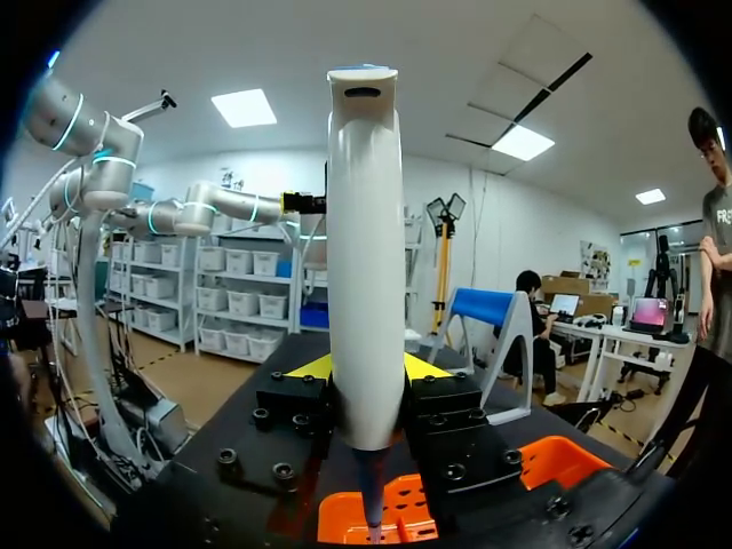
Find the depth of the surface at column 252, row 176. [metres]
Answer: Roughly 2.71 metres
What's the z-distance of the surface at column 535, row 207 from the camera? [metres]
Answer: Roughly 3.03 metres
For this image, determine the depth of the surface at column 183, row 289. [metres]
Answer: Roughly 2.18 metres
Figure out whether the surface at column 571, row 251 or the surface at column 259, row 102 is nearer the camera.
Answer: The surface at column 259, row 102
